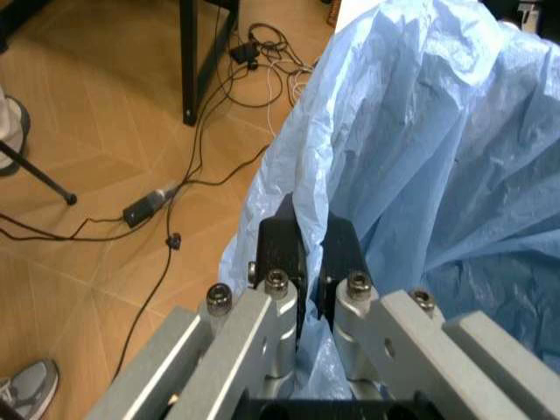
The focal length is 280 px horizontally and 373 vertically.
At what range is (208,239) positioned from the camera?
3.449 feet

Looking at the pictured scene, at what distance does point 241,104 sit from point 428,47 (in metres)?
1.363

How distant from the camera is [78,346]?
0.806 metres

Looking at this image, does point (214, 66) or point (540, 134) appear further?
point (214, 66)

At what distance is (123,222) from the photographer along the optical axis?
100.6cm

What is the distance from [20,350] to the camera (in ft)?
2.537

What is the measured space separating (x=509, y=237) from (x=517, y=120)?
5.9cm

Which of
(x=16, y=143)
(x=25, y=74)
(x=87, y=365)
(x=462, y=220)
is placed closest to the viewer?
(x=462, y=220)

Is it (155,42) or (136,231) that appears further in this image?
(155,42)

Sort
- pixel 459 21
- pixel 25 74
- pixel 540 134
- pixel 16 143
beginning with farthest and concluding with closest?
1. pixel 25 74
2. pixel 16 143
3. pixel 540 134
4. pixel 459 21

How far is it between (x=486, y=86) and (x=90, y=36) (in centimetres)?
175.7

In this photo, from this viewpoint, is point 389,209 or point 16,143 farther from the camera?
point 16,143

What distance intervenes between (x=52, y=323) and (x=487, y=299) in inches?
40.99

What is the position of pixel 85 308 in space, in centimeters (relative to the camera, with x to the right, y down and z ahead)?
(-59.3, 22.6, 85.5)

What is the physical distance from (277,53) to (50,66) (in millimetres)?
1132

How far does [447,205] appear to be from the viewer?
0.184 meters

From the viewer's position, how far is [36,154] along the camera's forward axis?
1.050 meters

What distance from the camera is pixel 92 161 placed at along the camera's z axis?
1092mm

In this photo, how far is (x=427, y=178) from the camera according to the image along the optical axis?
16.6cm

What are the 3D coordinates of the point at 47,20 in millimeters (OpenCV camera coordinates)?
(-1151, -703, 1392)

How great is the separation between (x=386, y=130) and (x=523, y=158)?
0.083 meters

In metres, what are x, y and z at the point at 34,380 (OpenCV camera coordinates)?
(-0.618, 0.322, 0.706)

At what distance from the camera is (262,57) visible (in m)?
1.645
